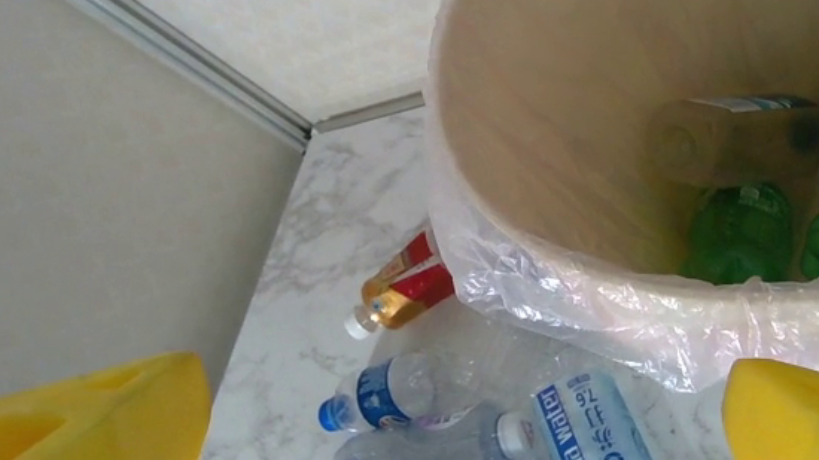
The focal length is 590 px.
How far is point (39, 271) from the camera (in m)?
0.66
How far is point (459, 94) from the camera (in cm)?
25.4
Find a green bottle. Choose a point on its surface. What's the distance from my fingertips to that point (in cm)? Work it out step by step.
Where the fingertips would meet: at (466, 387), depth ≈ 9.3 cm
Green bottle: at (742, 230), depth ≈ 36.0 cm
Forward = object depth − fingertip depth = 36.0 − 9.3 = 26.7 cm
Right of the fingertips ≈ 17.2 cm
Down from the fingertips ≈ 0.6 cm
Total distance = √(forward² + right² + down²) = √(26.7² + 17.2² + 0.6²) = 31.8 cm
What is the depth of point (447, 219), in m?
0.21
